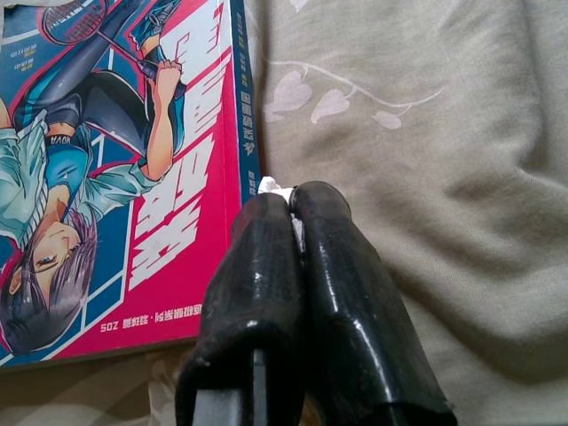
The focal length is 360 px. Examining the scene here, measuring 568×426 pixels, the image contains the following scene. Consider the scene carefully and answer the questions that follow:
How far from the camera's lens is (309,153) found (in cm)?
13.0

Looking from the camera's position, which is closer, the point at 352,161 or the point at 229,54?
the point at 352,161

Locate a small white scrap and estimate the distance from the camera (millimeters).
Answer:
[276, 187], 123 millimeters

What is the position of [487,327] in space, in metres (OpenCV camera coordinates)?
(0.055, 0.031, 0.094)

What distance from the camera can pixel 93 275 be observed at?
13.3cm

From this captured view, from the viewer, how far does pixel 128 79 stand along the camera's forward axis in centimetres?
16.9

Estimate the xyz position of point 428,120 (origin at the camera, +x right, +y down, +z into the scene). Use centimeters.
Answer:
(5.0, -3.1, 12.2)

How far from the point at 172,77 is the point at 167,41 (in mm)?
25

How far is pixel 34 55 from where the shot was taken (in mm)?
201

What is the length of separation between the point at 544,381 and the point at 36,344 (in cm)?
16.2

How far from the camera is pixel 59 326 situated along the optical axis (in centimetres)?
13.0

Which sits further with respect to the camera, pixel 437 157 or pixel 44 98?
pixel 44 98

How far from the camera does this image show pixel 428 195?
11.0 centimetres

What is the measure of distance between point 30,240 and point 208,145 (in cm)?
9.0

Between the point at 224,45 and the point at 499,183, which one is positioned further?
the point at 224,45

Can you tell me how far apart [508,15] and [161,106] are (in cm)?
13.9

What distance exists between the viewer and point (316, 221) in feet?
0.309

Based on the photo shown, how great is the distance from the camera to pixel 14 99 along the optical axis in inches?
7.51
